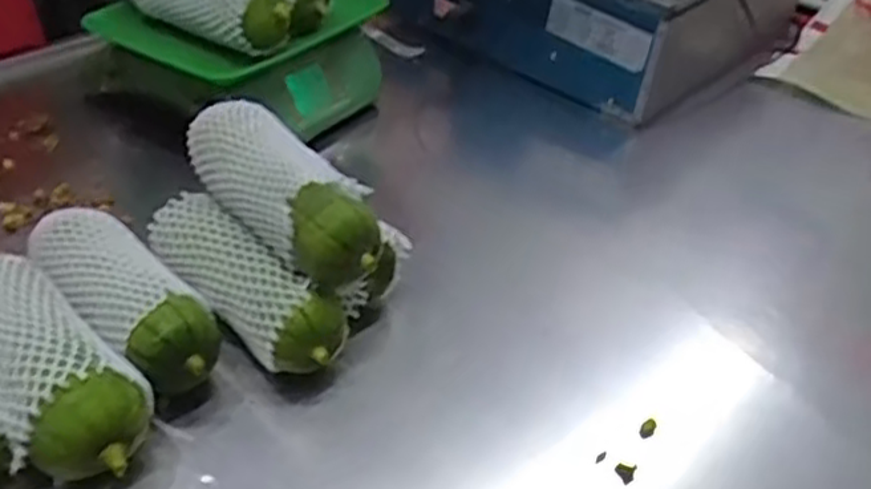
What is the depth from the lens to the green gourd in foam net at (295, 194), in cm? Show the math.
Edges: (189, 123), (374, 266)
Real size across the line of sight ≈ 18.6 cm
Size in pixels = √((374 - 189)² + (266 - 123)²) = 234 px
Focal length ≈ 840 px
Depth = focal length × real size / size in pixels = 840 × 18.6 / 234 = 66.8 cm
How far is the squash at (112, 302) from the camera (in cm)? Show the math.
Edges: (45, 215), (210, 373)
Real size across the line of sight ≈ 17.9 cm
Size in pixels = √((210 - 45)² + (373 - 215)²) = 228 px
Depth = focal length × real size / size in pixels = 840 × 17.9 / 228 = 65.9 cm
